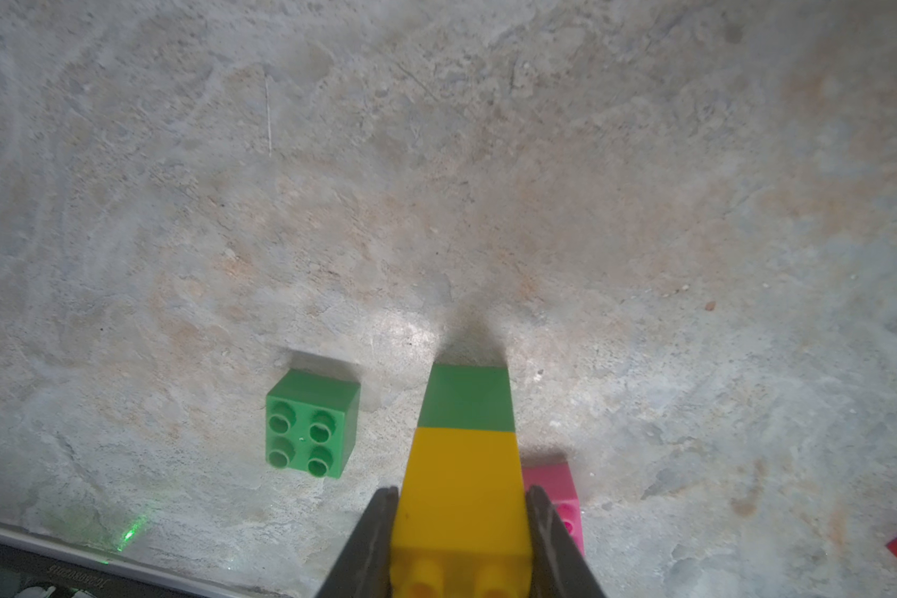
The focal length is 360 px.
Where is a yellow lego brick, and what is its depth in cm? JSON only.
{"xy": [459, 539], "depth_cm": 7.1}
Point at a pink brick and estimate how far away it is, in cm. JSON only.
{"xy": [551, 476], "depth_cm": 15.6}
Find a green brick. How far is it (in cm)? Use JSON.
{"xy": [310, 404], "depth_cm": 13.9}
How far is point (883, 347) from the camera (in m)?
0.132
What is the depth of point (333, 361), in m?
0.151
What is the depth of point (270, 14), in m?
0.113
